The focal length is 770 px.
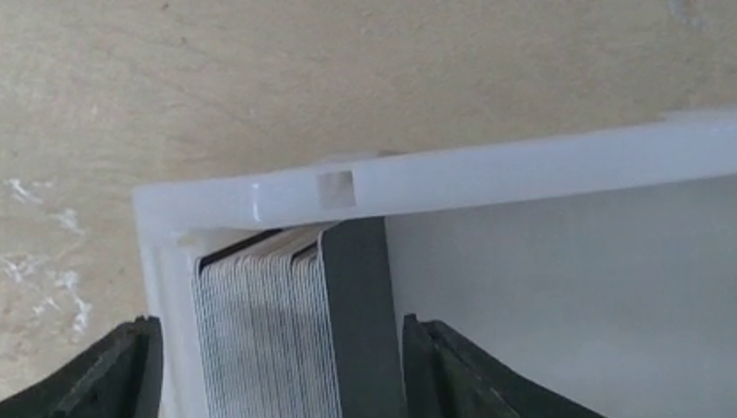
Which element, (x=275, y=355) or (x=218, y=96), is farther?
(x=218, y=96)

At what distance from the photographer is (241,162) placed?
0.221 meters

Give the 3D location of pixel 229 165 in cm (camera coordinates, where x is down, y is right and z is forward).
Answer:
(-1.3, -4.1, 22.1)

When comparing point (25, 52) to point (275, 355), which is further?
point (25, 52)

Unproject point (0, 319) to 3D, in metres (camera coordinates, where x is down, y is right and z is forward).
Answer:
(0.034, -0.113, 0.228)

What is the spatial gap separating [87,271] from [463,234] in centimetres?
11.1

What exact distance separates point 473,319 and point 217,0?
0.384 feet

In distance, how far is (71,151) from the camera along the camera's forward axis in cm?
22.1

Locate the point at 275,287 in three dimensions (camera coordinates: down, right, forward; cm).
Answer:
(1.7, -2.0, 16.5)

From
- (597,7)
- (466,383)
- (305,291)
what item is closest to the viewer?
(466,383)

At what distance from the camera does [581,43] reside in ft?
0.708

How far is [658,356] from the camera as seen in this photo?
0.736 feet

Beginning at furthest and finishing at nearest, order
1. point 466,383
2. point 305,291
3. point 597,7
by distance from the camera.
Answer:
point 597,7
point 305,291
point 466,383

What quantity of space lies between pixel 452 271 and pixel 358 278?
0.135ft

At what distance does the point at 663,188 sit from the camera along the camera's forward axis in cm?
21.9

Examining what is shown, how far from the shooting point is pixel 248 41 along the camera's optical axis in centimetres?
21.7

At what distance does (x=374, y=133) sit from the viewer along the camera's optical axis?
0.720 ft

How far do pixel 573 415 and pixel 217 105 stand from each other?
0.152 m

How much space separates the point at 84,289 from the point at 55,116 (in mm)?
53

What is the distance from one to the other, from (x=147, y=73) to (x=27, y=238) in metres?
0.062

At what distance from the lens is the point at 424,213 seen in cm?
22.1

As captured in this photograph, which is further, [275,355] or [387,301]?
[387,301]

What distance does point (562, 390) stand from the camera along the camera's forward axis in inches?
8.91
